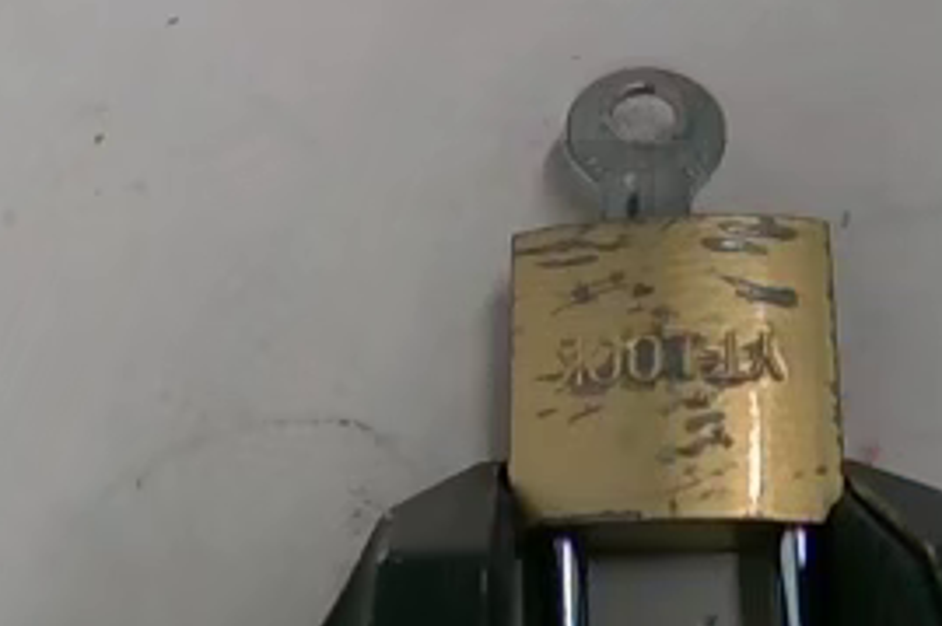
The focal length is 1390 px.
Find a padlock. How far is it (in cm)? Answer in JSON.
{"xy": [670, 330], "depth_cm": 9.3}
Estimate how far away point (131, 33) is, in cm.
12.6
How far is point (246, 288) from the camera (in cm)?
11.5
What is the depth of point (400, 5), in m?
0.125
